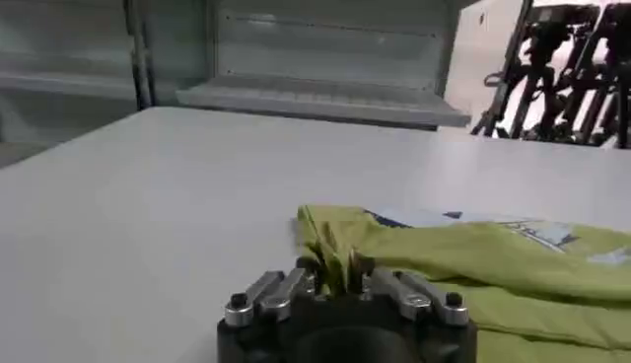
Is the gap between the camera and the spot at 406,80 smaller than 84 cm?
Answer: no
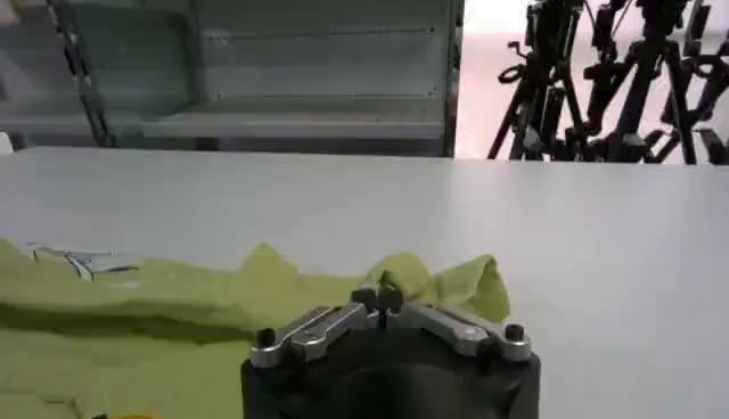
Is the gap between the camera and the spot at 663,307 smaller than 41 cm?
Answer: yes
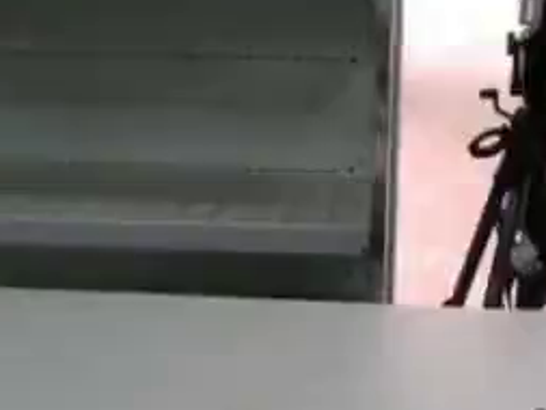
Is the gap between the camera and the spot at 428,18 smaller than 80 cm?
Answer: no
